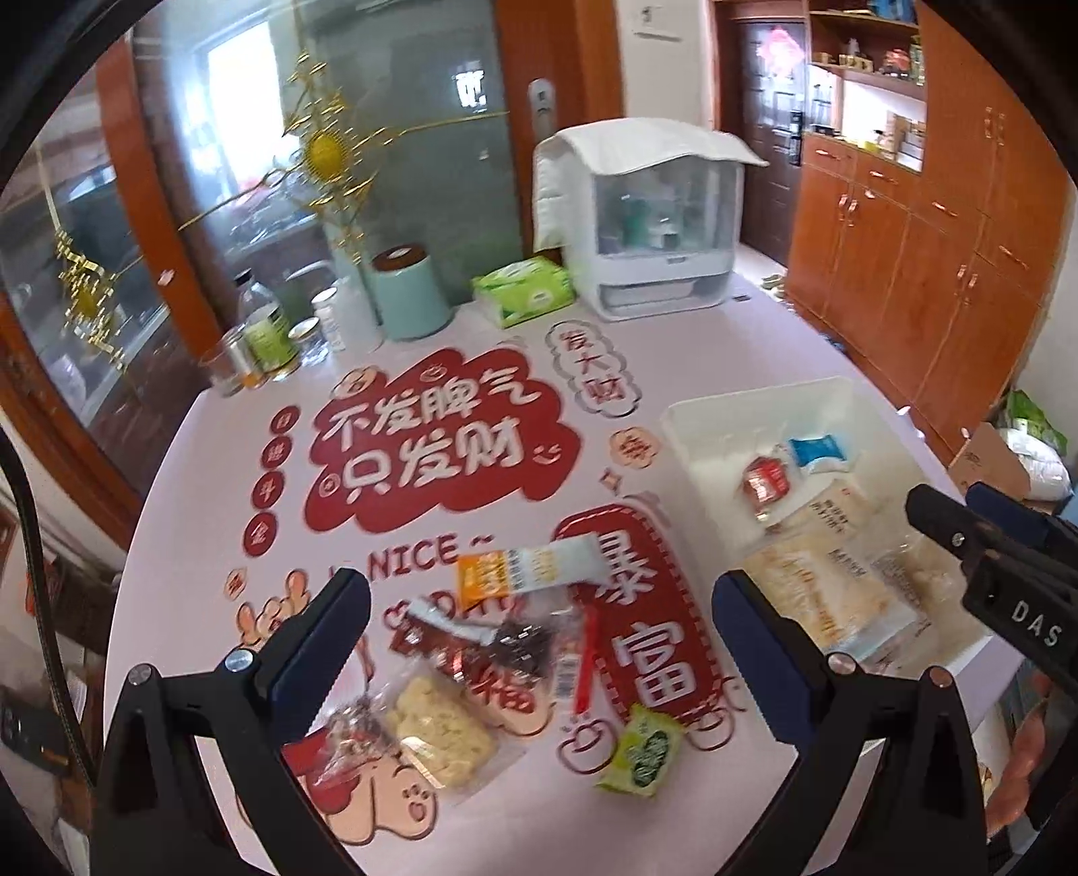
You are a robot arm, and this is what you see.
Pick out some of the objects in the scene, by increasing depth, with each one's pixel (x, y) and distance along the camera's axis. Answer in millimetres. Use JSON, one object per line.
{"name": "green snack packet", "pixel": [647, 748], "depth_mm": 218}
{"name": "clear bag of crackers", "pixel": [447, 737], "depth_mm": 227}
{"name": "clear bag of crackers", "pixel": [816, 568], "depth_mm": 242}
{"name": "red snack wrapper", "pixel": [461, 658], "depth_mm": 280}
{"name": "orange and white packet", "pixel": [579, 559], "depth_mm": 321}
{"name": "red snack wrapper", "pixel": [766, 481], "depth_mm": 336}
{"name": "blue snack packet", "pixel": [823, 454], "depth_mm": 352}
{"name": "white plastic bin", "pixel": [713, 439], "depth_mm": 364}
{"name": "white cloth", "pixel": [621, 146], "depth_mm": 386}
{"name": "clear plastic bottle", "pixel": [265, 326], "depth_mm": 517}
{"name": "teal canister", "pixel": [411, 304], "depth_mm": 557}
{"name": "green snack packet", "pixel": [516, 293], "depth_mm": 561}

